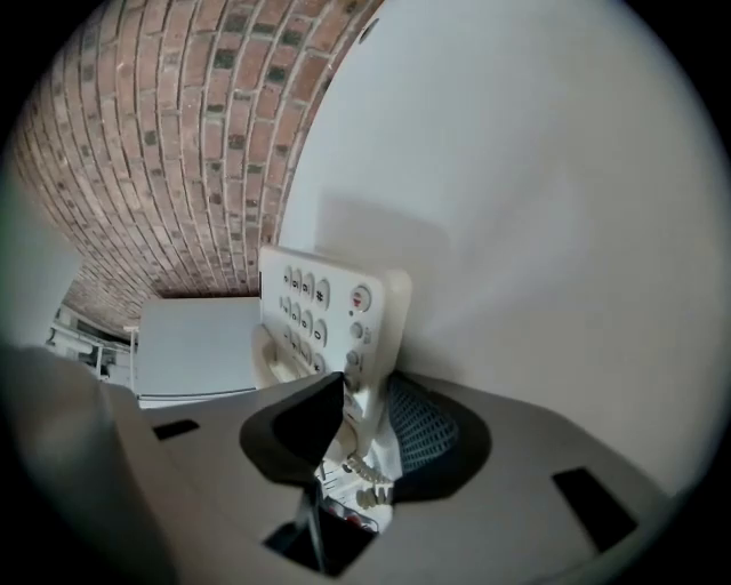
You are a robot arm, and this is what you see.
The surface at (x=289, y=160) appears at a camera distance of 14.5 inches.
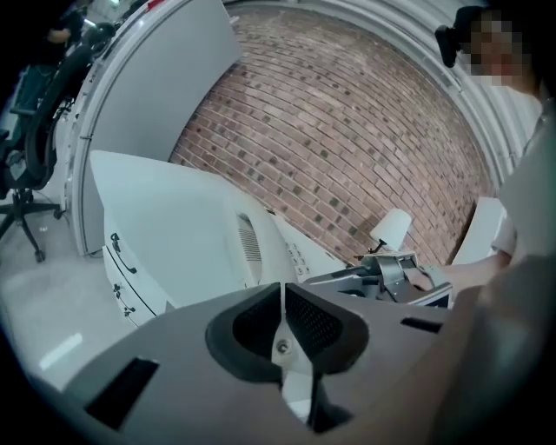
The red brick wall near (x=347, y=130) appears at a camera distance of 21.9 inches.
